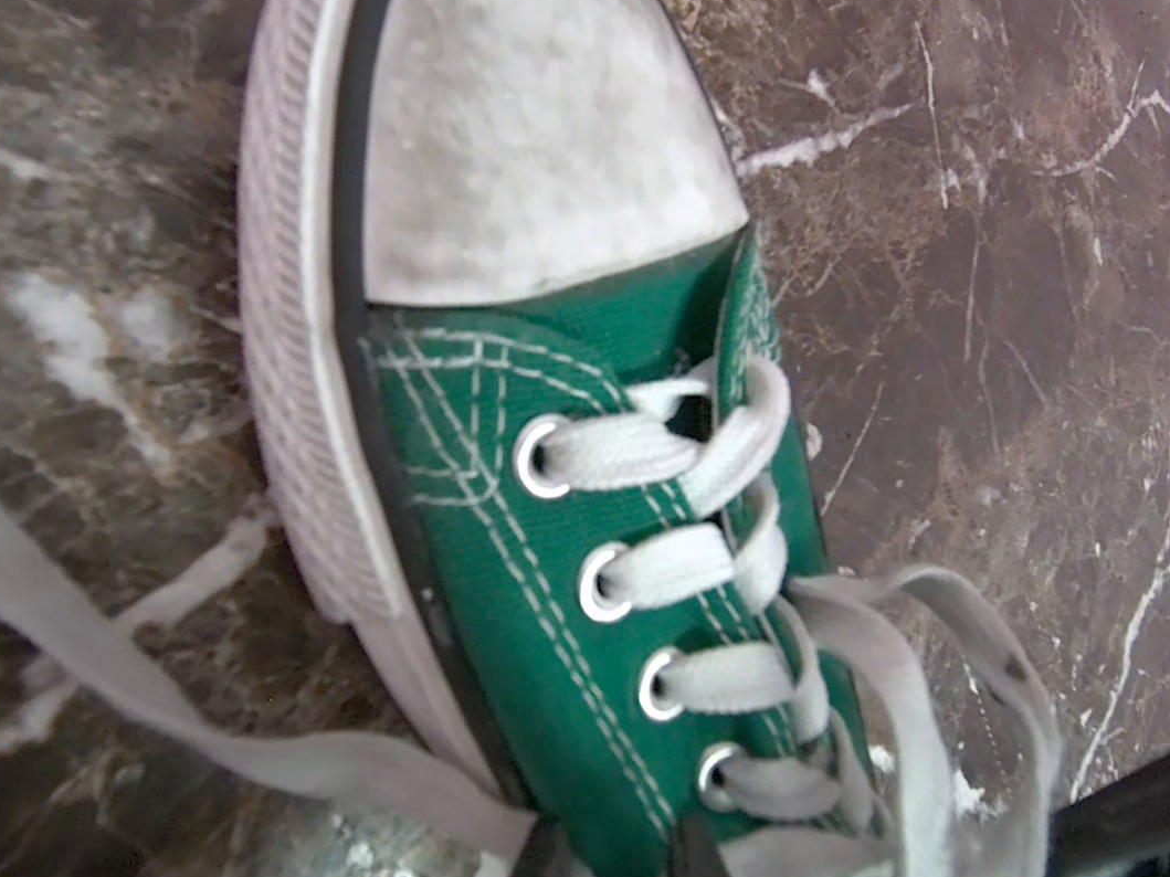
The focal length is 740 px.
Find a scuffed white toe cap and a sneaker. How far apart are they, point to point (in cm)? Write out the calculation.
Scuffed white toe cap: at (548, 165), depth ≈ 9.1 cm
Sneaker: at (534, 436), depth ≈ 8.9 cm
Offset in the image plane ≈ 3.1 cm
Depth offset = 9.1 - 8.9 = 0.2 cm
Distance = sqrt(offset in the image plane^2 + depth offset^2) = sqrt(3.1^2 + 0.2^2) = 3.1 cm
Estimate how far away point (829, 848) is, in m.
0.105
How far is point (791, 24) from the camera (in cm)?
19.5
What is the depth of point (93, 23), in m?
0.099
